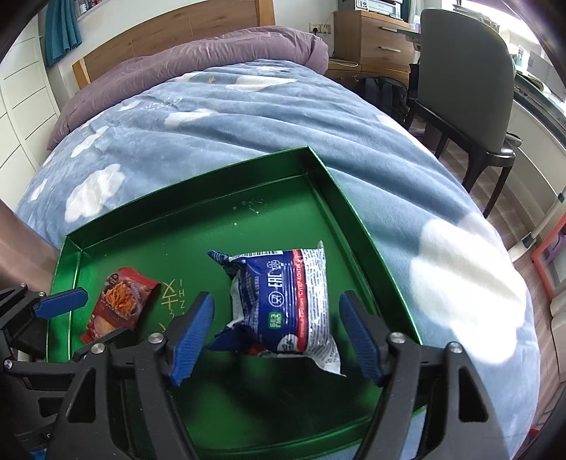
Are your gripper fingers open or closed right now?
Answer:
Open
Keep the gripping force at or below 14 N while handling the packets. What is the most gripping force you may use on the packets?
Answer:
I may use at most 14 N of gripping force.
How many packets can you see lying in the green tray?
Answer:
There are two packets in the green tray.
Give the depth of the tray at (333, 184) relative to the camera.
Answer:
Approximately 161 millimeters.
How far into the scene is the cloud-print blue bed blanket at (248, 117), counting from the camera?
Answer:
Approximately 288 millimeters.
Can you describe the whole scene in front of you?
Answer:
A green tray sits on a bed with a blue cloud-print blanket, and it holds a blue-and-white packet and a smaller orange-red one. Black gripper parts with blue pads reach in from the bottom and left edges. Behind them are a wooden headboard, a wooden drawer unit and a grey chair.
